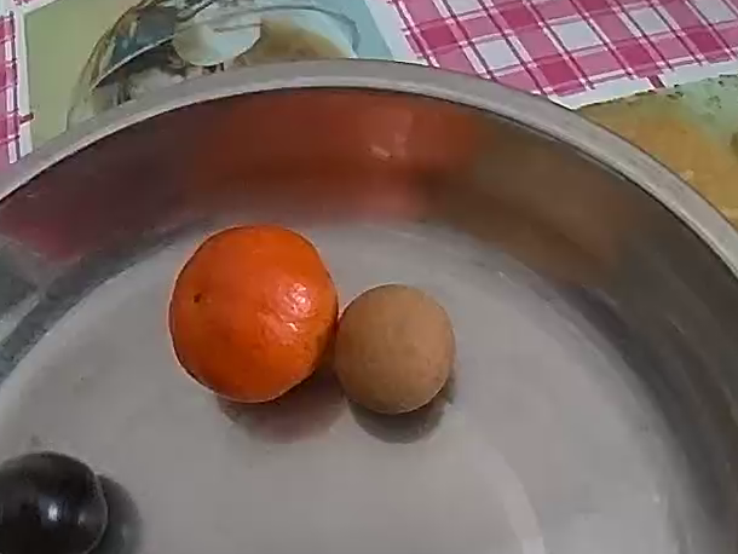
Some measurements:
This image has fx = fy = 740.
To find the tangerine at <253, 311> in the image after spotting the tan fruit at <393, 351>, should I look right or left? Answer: left
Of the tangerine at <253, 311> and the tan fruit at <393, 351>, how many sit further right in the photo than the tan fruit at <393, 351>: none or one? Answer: none
